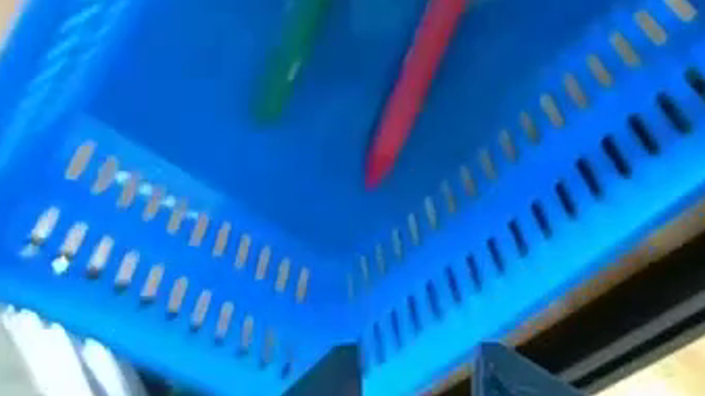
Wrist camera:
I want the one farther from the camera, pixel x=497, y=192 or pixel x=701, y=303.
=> Pixel x=701, y=303.
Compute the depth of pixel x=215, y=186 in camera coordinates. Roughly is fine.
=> 20 centimeters.
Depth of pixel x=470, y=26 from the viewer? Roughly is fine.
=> 17 centimeters.
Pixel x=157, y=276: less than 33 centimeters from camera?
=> Yes.
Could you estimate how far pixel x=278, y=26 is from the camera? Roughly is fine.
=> 17 centimeters.
